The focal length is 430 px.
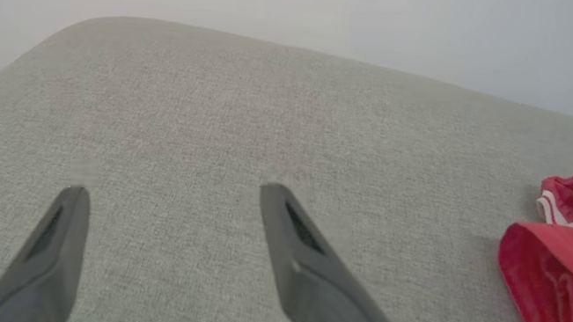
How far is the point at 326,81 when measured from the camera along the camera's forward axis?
1.325 ft

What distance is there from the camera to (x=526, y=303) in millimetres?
250

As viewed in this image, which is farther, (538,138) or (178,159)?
(538,138)

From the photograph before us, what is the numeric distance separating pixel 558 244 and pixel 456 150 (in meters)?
0.121

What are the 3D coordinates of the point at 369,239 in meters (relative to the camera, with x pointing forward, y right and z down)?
(0.267, 0.044, 0.044)

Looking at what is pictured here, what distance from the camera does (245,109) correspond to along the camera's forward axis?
340 millimetres

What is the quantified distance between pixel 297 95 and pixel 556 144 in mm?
204

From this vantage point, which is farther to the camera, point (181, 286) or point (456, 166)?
point (456, 166)

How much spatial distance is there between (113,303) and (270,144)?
158 mm

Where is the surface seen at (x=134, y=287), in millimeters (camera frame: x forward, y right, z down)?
(200, -73, 61)

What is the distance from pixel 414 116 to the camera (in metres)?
0.384

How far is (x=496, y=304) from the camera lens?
257 mm

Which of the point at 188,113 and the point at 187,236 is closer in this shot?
the point at 187,236

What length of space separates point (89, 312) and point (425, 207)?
0.690ft

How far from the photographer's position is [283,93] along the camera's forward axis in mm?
373

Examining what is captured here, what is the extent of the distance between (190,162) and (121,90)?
0.339ft

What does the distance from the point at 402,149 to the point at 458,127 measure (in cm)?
6.8

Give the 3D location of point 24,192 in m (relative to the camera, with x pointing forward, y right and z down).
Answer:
(0.222, -0.150, 0.019)

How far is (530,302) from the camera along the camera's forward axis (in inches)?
9.81

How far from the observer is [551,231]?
25.2 cm

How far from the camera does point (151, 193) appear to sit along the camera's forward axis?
0.811 feet
